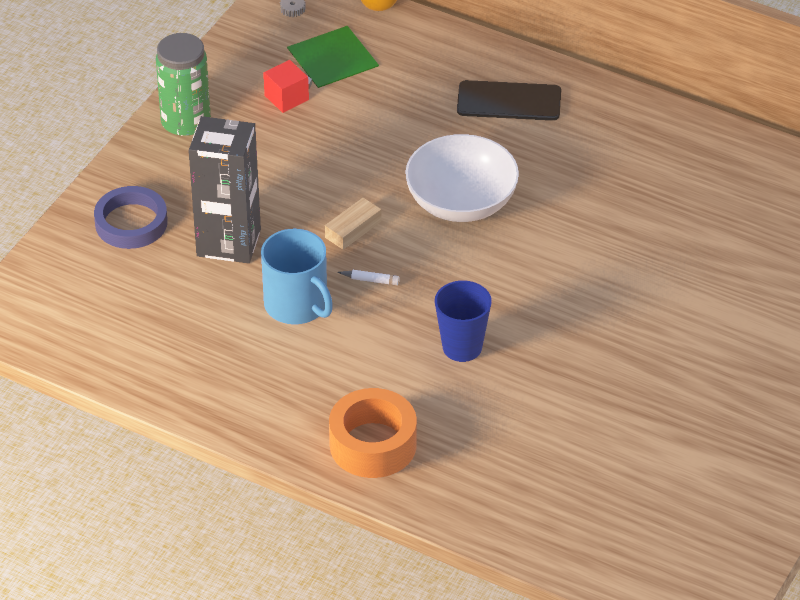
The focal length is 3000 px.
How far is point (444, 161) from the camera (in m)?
4.247
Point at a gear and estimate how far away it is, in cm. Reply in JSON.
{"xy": [292, 7], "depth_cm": 449.7}
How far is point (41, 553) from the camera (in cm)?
464.8
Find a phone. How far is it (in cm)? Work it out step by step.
Pixel: (509, 100)
Edges: (458, 97), (560, 103)
Size in the image = √((560 − 458)² + (103 − 97)²) = 102 px
Real size ≈ 14.8 cm
Depth = focal length × real size / size in the image = 3000 × 14.8 / 102 = 435.3 cm
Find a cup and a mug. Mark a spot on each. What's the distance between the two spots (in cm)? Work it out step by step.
Cup: at (462, 318), depth ≈ 402.3 cm
Mug: at (295, 277), depth ≈ 399.2 cm
Difference in the image plane ≈ 22.9 cm
Depth difference = 402.3 − 399.2 = 3.1 cm
Straight-line distance = √(difference in the image plane² + depth difference²) = √(22.9² + 3.1²) = 23.1 cm
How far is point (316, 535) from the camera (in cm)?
467.1
